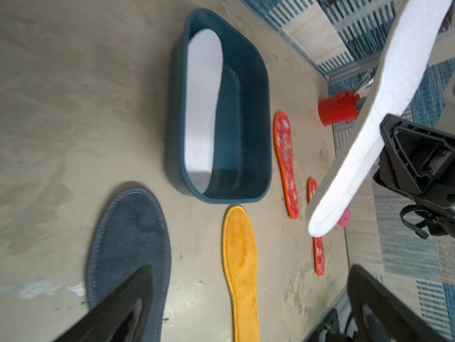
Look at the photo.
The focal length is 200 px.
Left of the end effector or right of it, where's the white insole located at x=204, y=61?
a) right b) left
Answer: b) left
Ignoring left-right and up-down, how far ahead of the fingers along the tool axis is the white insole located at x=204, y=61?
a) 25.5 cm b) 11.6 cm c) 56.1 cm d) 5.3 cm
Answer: a) 25.5 cm
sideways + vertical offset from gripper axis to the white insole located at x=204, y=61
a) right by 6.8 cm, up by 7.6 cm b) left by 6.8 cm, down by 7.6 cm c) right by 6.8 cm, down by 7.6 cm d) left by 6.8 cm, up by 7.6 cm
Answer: d) left by 6.8 cm, up by 7.6 cm
